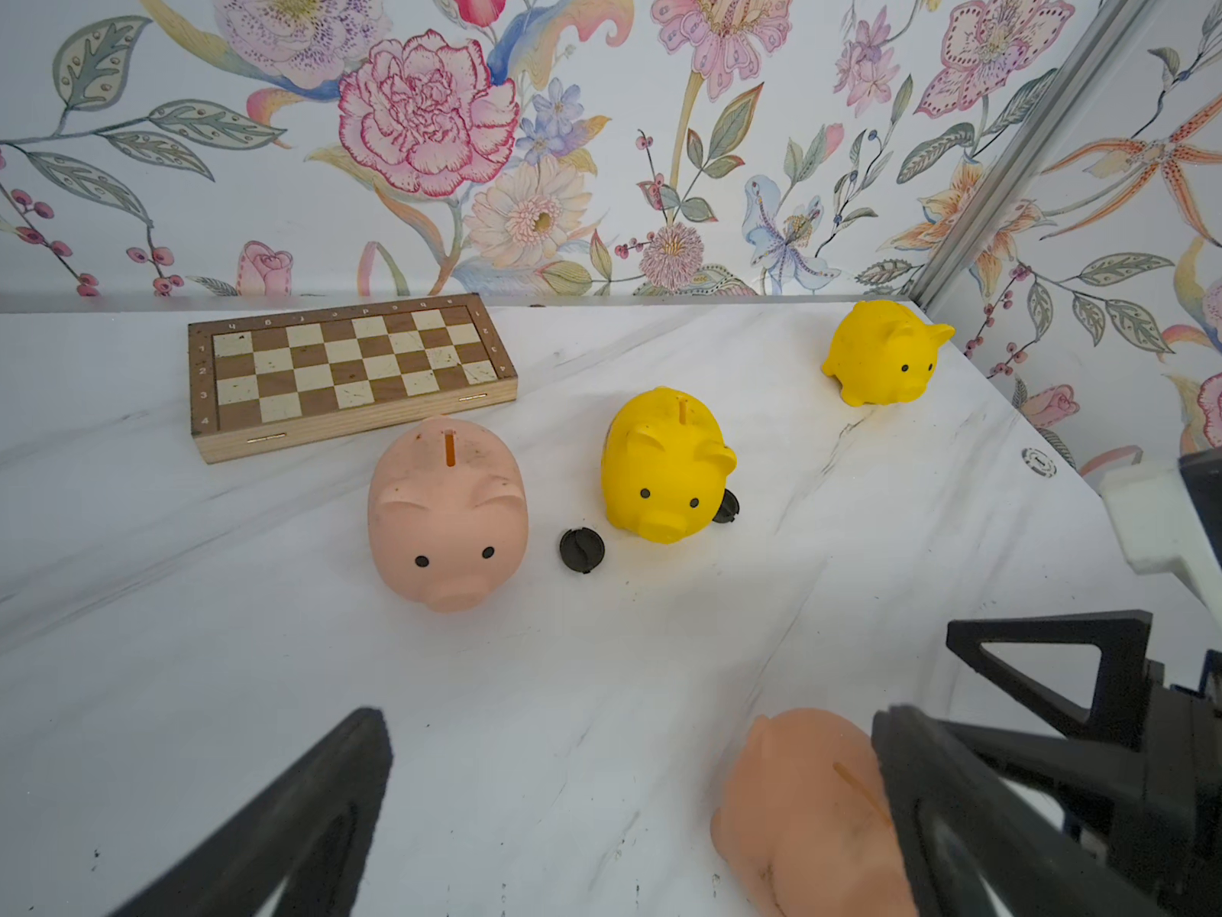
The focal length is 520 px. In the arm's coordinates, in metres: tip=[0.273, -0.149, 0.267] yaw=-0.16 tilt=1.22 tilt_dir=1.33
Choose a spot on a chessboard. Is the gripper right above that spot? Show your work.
Chessboard: at (347, 370)
Where the gripper would land: (533, 879)
Error right in the image ≈ -0.196 m
Error up in the image ≈ 0.306 m
Image right, in the arm's axes = (cos(yaw), sin(yaw)) = (cos(-0.16), sin(-0.16)) = (0.987, -0.159)
Image up, in the arm's axes = (-sin(yaw), cos(yaw)) = (0.159, 0.987)
Move = error right · image right + error up · image up = -0.196 · (0.987, -0.159) + 0.306 · (0.159, 0.987) = (-0.145, 0.333) m
Goal = tip + move = (0.273, -0.149) + (-0.145, 0.333) = (0.128, 0.184) m
Length of the move = √((-0.145)² + 0.333²) = 0.363 m
Lined up (within 0.02 m)? 0.363 ≥ 0.02, so no
